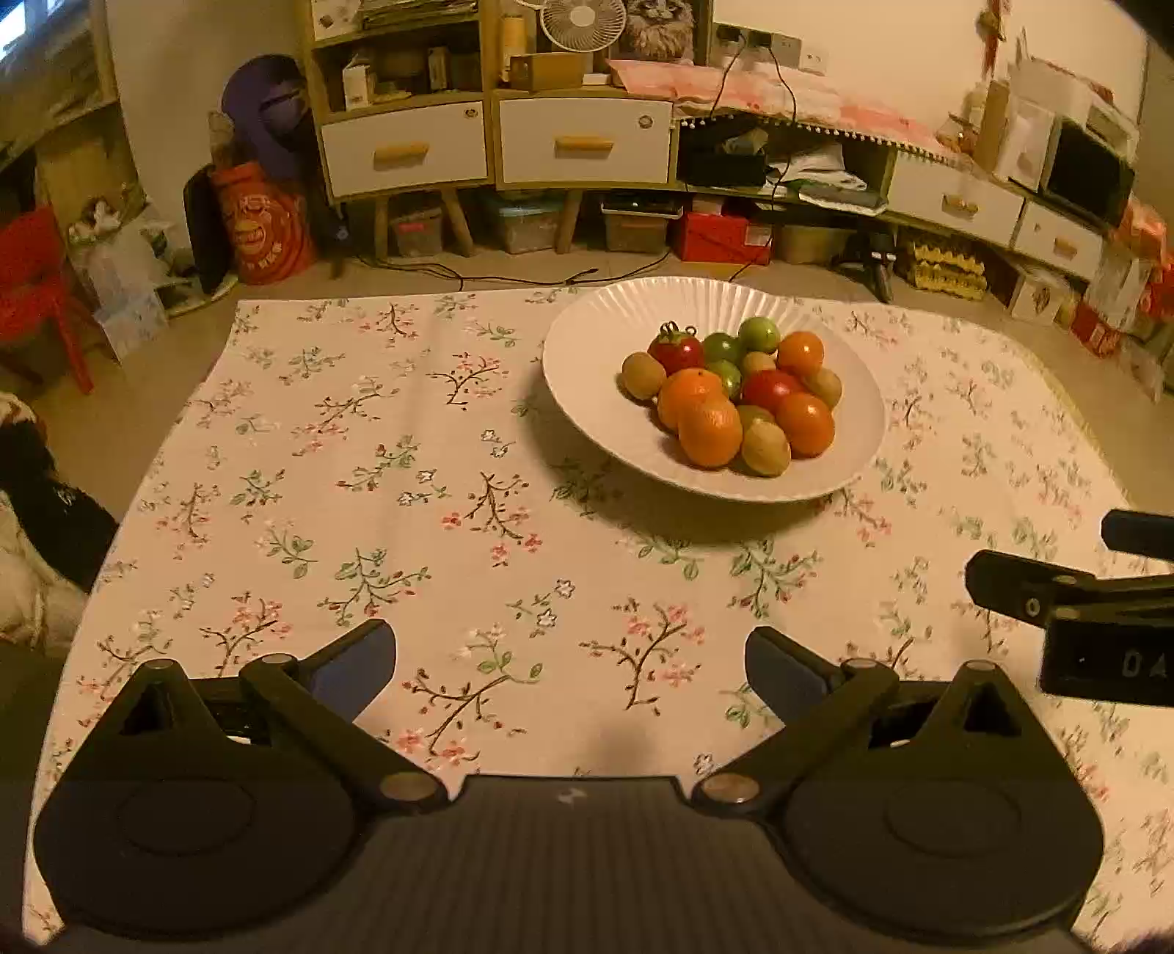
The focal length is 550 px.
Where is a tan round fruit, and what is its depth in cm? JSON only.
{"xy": [642, 376], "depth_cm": 31.1}
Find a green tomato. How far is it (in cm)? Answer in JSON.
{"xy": [760, 332], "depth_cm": 32.8}
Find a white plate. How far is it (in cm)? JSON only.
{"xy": [613, 323], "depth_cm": 35.1}
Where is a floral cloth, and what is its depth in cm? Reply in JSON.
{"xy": [385, 459], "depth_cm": 31.5}
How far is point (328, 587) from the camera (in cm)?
25.7
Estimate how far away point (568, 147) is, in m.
0.98
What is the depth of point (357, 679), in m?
0.12
